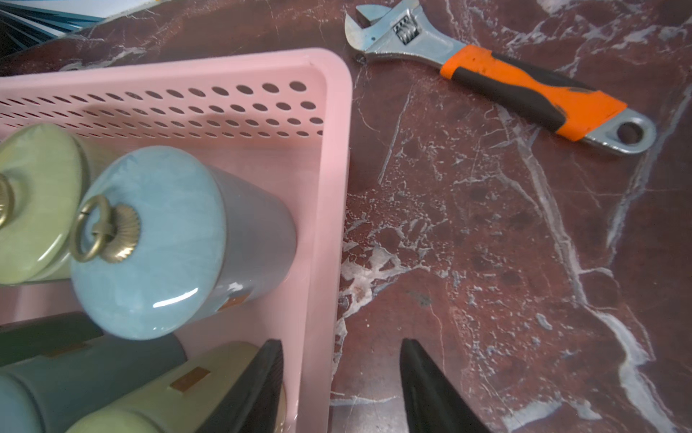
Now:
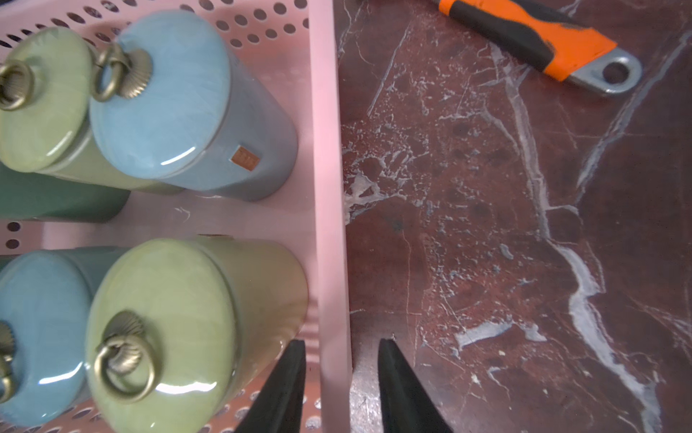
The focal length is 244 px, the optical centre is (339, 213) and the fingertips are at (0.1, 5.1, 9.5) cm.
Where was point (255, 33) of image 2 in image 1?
[266, 131]
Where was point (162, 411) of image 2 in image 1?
out of view
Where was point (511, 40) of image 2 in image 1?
[520, 104]
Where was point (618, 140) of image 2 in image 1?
[641, 197]
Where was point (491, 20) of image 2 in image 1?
[496, 85]
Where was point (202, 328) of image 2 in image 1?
out of view
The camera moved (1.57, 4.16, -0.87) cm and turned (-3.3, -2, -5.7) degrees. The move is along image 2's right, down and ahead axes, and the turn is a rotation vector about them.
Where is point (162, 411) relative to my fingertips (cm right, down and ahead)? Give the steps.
In image 1: out of view, so can't triangulate
Depth by eye ~ 8.7 cm
Right of the camera ~ -6.3 cm
Down from the camera ~ 6.6 cm
Offset = (right, down, depth) - fingertips = (-6.3, 6.6, 8.7) - (0.1, 5.1, 9.5) = (-6.4, 1.5, -0.8) cm
Between the fingers? no
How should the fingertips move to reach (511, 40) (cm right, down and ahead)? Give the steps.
In image 1: (520, 104)
Lens distortion: small
Corrected for the turn = (520, 104) rotated by (3.3, 2, 5.7) degrees = (550, 104)
Disparity in y = 104 - 40 = 64 px
Pixels from centre = 104 - 213 = -109 px
Depth = (focal length * move down - pixels from centre * move ahead) / disparity = (244 * 4.16 - (-109) * (-0.87)) / 64 = (1015.04 - 94.83) / 64 = 920.21 / 64 = 14.4 cm
Right of the camera ~ 10.2 cm
Down from the camera ~ -9.5 cm
Offset = (right, down, depth) - fingertips = (10.2, -9.5, 14.4) - (0.1, 5.1, 9.5) = (10.1, -14.6, 4.9) cm
Between the fingers? no
